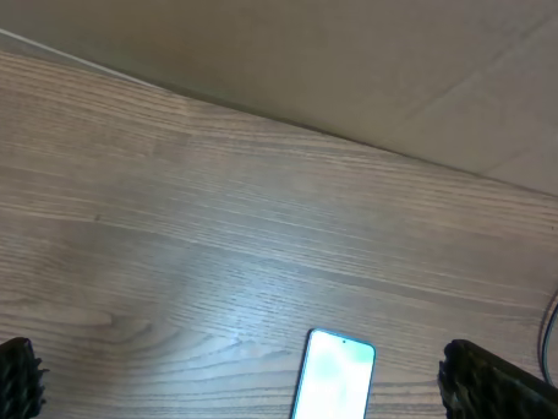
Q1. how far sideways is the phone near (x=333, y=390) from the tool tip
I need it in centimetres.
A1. 10.7 cm to the right

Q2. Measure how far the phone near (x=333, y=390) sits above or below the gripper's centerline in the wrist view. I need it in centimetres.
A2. 26.3 cm down

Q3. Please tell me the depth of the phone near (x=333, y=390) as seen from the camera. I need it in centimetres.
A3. 40.7 cm

